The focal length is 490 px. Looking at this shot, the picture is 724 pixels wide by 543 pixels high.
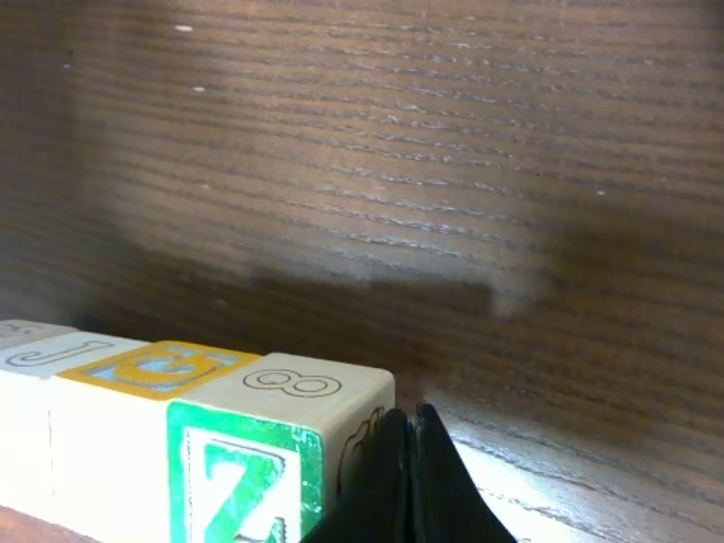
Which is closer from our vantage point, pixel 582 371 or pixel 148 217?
pixel 582 371

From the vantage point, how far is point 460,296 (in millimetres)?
112

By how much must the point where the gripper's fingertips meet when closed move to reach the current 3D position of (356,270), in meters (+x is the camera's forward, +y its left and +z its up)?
(0.027, 0.008, 0.035)

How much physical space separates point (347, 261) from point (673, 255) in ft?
0.237

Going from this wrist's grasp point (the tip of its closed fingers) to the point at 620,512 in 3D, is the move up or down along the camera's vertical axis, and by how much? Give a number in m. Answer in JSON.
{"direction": "down", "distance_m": 0.018}

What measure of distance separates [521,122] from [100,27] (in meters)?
0.126

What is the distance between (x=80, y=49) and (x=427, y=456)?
154mm

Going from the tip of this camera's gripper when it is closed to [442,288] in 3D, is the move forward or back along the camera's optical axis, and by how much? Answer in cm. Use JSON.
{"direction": "forward", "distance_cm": 1.9}

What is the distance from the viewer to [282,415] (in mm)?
81

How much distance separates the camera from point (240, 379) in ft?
0.313

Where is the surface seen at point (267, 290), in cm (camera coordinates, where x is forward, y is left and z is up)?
(13.1, 2.4, -0.5)

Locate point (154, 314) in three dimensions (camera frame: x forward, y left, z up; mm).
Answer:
(144, 59, -12)

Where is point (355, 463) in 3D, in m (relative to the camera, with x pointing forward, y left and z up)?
(0.085, 0.001, -0.033)

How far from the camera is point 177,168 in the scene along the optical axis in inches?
5.50

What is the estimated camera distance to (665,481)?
0.321 ft

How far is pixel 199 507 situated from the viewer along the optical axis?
86 millimetres

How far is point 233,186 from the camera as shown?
0.437 ft

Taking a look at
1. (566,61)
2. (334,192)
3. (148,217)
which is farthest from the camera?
(148,217)

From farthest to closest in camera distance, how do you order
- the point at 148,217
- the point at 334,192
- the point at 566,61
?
the point at 148,217 → the point at 334,192 → the point at 566,61

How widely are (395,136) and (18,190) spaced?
0.414ft

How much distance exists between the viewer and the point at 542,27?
4.06 inches

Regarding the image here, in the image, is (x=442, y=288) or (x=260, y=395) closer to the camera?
(x=260, y=395)

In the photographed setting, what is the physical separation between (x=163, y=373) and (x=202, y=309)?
0.133ft

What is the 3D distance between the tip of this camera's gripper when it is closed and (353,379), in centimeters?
1.6

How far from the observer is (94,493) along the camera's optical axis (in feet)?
0.312

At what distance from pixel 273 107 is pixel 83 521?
100 millimetres

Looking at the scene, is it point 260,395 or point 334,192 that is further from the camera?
point 334,192
